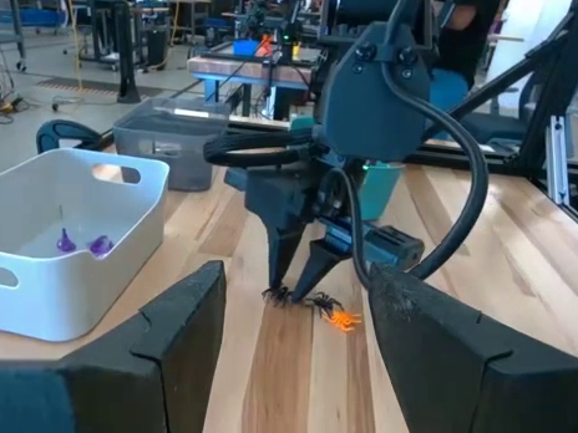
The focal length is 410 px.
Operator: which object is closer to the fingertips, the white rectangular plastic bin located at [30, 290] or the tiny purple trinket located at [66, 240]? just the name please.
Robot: the white rectangular plastic bin
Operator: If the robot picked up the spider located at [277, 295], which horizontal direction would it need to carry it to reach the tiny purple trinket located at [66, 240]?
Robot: left
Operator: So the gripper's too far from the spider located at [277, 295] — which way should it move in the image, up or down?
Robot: down
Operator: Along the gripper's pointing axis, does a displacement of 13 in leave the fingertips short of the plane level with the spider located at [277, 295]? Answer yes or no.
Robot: no
